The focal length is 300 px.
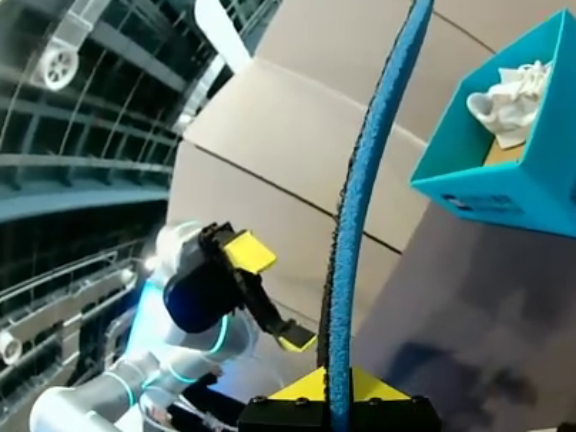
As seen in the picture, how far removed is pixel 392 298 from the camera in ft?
2.308

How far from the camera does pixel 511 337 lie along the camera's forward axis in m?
0.271

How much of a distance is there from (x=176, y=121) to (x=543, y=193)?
6235mm

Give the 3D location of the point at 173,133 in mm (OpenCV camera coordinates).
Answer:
(-2520, -1826, 6037)

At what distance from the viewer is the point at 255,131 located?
1.635 metres

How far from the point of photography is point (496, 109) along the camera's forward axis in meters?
0.407

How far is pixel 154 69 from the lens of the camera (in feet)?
14.132

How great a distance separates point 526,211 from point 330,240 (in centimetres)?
132.2

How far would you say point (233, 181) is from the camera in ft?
5.345

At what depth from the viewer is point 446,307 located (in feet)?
1.485

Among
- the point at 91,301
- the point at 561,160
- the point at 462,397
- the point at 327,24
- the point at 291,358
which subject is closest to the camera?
the point at 561,160

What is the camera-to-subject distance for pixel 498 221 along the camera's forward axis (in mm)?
407

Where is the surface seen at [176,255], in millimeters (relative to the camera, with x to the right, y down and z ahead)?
(-154, 50, 388)

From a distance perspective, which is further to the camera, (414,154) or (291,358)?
(291,358)

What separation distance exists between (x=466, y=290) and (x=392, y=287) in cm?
32.8

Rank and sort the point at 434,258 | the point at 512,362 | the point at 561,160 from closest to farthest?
the point at 561,160
the point at 512,362
the point at 434,258

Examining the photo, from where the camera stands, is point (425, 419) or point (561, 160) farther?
point (561, 160)

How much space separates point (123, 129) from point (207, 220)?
4.000 metres

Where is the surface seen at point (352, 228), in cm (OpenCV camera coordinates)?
(1.7, 0.3, 8.0)

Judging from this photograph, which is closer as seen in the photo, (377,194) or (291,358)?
(377,194)

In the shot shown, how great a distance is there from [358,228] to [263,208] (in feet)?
5.170

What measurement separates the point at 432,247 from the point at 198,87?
5.892 m

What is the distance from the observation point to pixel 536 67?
303 mm
